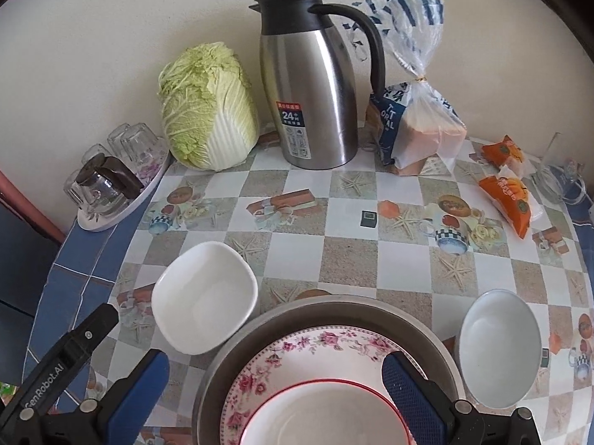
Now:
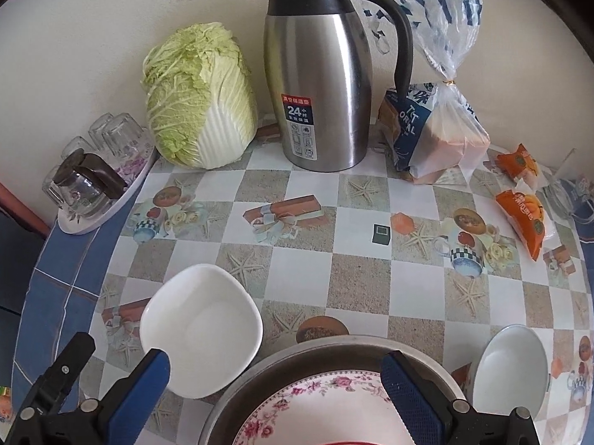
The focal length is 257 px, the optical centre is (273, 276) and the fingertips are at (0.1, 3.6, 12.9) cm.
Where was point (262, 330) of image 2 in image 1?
[258, 296]
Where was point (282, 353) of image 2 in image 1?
[274, 311]
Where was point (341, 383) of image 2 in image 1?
[328, 340]
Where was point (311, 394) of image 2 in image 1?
[301, 351]
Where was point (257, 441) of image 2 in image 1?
[251, 397]
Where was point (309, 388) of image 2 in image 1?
[299, 345]
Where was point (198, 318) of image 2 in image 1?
[204, 296]
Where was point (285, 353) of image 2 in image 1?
[277, 311]
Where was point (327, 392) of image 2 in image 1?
[317, 350]
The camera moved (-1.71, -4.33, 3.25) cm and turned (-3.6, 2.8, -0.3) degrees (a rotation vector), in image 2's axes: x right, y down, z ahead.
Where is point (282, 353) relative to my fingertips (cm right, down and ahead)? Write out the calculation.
Match in image 1: (274, 311)
Lens distortion: small
Without the rotation = (274, 311) rotated by (3.6, -2.8, 0.3) degrees = (261, 295)
Parallax in y = 295 - 353 = -58 px
Pixels from centre = 295 - 276 = 19 px
Depth = (focal length * move down - pixels from centre * move ahead) / parallax = (257 * (-4.33) - 19 * 3.25) / (-58) = (-1112.81 - 61.75) / (-58) = -1174.56 / (-58) = 20.3 cm
Right of the camera: about 0.7 cm
Down from the camera: about 6.3 cm
From the fingertips = (right, down, depth) - fingertips = (0.7, 6.3, 20.3) - (0.1, 3.6, 12.9) = (0.6, 2.7, 7.4) cm
Is that point where the fingertips would close? no
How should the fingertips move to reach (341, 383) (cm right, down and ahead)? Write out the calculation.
Match in image 1: (328, 340)
Lens distortion: too large to triangulate
Estimated depth: about 18.8 cm
Right of the camera: about 5.4 cm
Down from the camera: about 8.6 cm
From the fingertips = (right, down, depth) - fingertips = (5.4, 8.6, 18.8) - (0.1, 3.6, 12.9) = (5.3, 5.0, 5.9) cm
Is that point where the fingertips would close? no
